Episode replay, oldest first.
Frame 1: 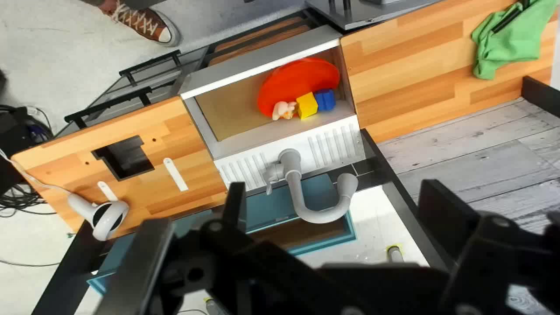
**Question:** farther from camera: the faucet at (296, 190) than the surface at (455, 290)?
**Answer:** Yes.

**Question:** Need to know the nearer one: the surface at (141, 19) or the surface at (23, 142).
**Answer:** The surface at (141, 19).

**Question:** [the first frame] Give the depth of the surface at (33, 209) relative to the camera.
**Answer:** 142.4 centimetres.

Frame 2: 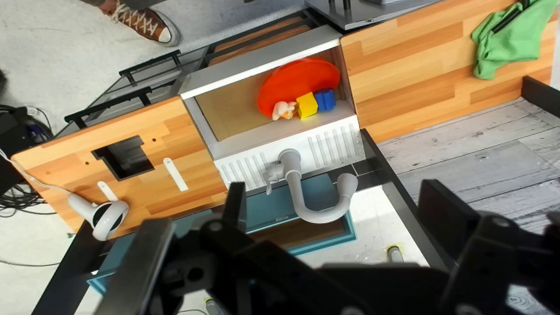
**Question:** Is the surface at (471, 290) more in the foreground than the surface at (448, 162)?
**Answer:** Yes.

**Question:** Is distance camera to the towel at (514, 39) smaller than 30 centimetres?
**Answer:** No.

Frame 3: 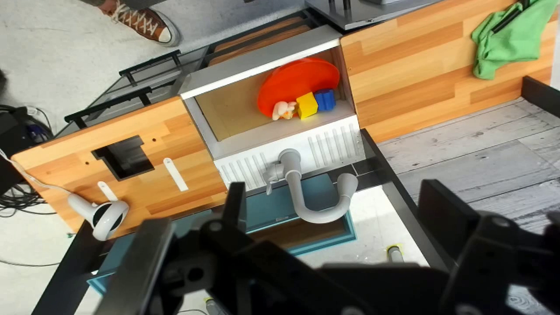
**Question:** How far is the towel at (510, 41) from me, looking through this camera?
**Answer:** 59.5 centimetres.

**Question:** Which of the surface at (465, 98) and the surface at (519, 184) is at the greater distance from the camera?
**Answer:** The surface at (465, 98).

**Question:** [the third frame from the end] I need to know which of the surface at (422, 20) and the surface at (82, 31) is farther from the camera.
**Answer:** The surface at (82, 31).

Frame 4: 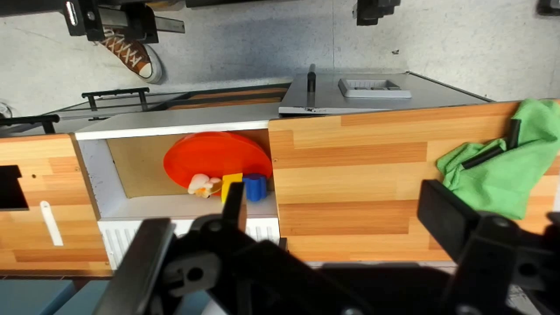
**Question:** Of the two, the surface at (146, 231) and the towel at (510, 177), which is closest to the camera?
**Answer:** The surface at (146, 231).

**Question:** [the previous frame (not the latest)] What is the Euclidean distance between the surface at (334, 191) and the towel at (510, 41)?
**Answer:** 42.9 centimetres.

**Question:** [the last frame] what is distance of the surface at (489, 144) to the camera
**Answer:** 44.0 centimetres.

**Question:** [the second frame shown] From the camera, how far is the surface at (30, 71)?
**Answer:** 116.6 centimetres.

